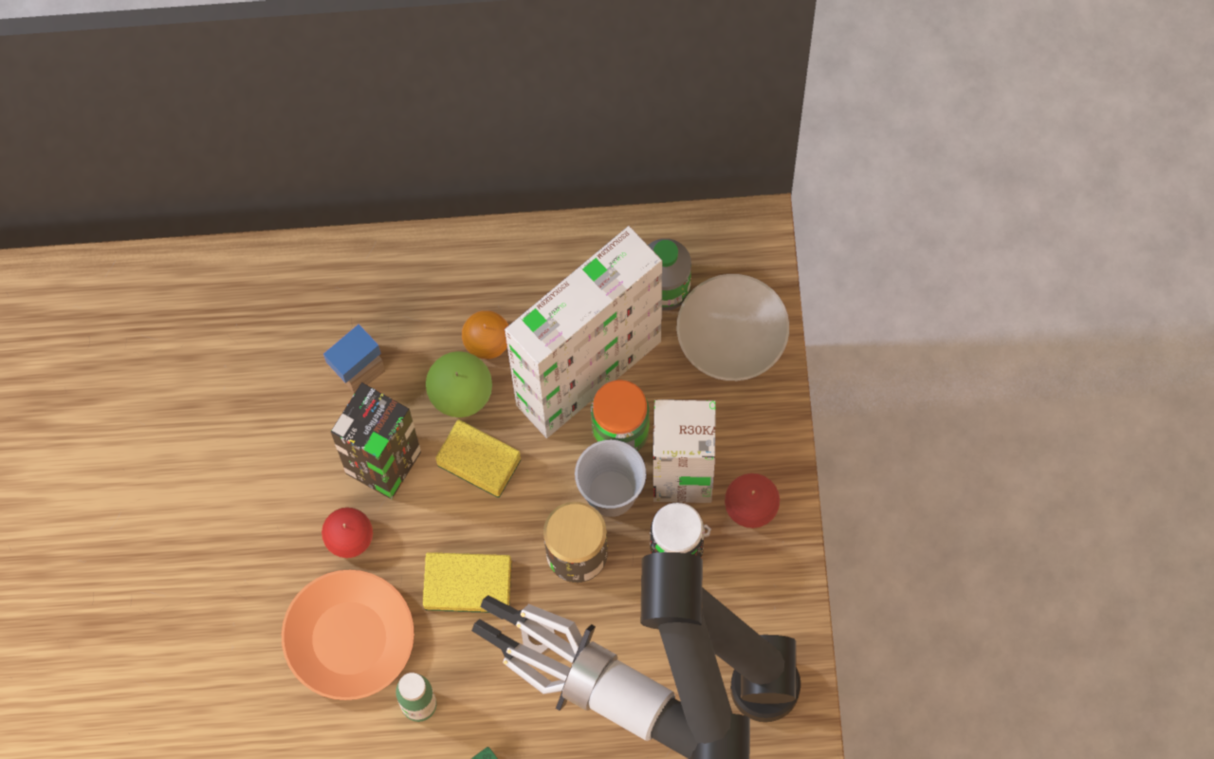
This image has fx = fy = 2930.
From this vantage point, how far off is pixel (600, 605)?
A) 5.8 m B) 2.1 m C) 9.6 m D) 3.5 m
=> D) 3.5 m
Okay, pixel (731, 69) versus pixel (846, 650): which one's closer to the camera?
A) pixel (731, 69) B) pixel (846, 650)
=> A) pixel (731, 69)
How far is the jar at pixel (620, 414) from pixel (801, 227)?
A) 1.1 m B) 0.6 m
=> A) 1.1 m
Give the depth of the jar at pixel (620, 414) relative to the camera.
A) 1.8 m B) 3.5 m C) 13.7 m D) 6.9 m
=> B) 3.5 m
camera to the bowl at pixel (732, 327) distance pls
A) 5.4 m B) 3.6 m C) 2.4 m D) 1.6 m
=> B) 3.6 m
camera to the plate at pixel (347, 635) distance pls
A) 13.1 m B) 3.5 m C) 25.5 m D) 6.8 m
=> B) 3.5 m
